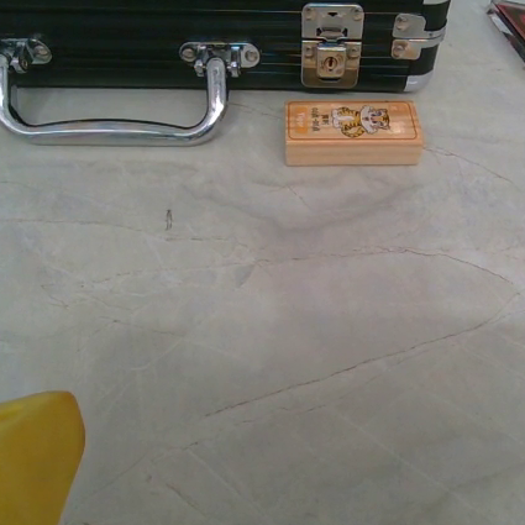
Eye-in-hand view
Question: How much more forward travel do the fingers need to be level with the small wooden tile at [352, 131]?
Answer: around 14.3 centimeters

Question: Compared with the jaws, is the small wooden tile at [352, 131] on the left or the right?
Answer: right

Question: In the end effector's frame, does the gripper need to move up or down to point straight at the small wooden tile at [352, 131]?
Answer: up

